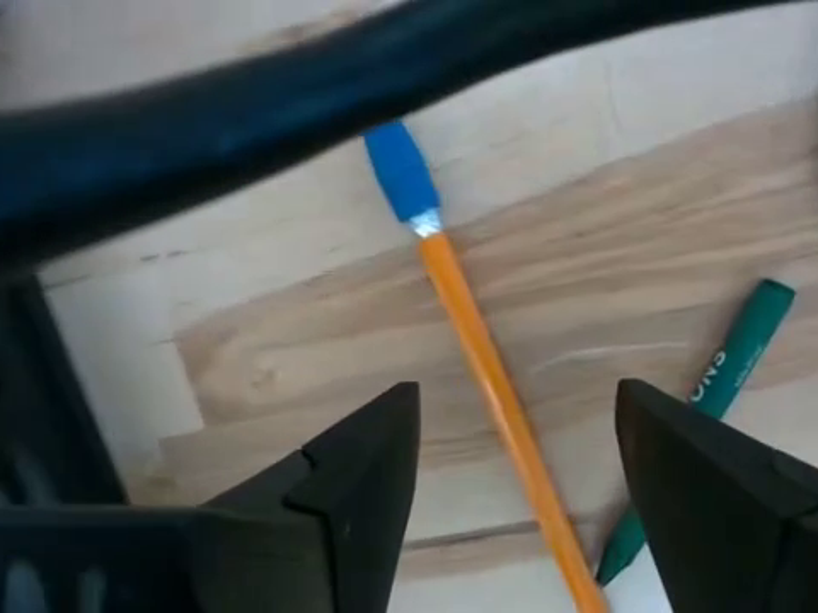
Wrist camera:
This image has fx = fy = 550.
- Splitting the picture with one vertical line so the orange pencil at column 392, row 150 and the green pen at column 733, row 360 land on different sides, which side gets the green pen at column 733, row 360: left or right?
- Right.
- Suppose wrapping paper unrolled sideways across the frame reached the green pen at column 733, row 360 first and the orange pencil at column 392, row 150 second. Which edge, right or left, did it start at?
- Right.
